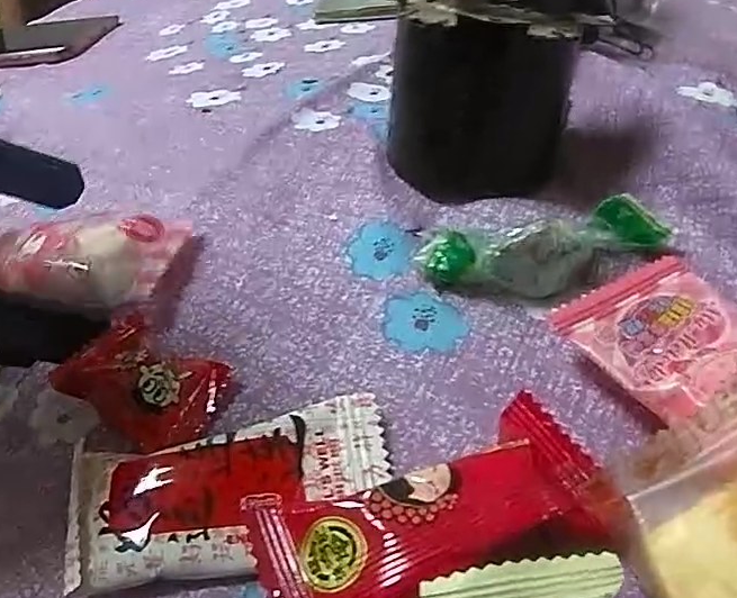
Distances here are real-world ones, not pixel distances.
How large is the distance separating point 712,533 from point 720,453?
0.01 metres

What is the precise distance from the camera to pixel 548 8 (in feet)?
0.92

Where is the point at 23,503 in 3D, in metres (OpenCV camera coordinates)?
(-0.086, 0.046, 0.150)

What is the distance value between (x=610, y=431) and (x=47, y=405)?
145 mm

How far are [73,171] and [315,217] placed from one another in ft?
0.29

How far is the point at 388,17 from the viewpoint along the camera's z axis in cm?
37.4

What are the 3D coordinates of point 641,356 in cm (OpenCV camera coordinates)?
(5.9, 1.1, 14.2)

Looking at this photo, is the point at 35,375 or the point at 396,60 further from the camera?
the point at 396,60

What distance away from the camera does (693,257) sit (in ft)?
0.59

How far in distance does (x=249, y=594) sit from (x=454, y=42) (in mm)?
153

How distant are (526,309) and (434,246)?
2.9 centimetres

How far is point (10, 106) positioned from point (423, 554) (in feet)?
1.24

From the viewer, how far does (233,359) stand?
176 millimetres

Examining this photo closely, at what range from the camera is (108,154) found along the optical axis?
0.28m

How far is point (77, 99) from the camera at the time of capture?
34.6cm

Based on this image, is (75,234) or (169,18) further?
(169,18)

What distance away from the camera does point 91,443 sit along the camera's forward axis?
0.16 m

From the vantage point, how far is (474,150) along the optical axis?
20.3cm

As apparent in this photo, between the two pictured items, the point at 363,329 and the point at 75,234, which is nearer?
the point at 363,329

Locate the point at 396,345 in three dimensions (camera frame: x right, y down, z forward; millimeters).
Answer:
(7, 12, 172)

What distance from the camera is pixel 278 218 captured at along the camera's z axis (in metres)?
0.22

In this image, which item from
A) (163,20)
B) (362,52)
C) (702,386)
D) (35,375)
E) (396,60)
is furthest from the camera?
(163,20)

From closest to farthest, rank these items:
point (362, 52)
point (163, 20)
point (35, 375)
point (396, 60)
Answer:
point (35, 375), point (396, 60), point (362, 52), point (163, 20)
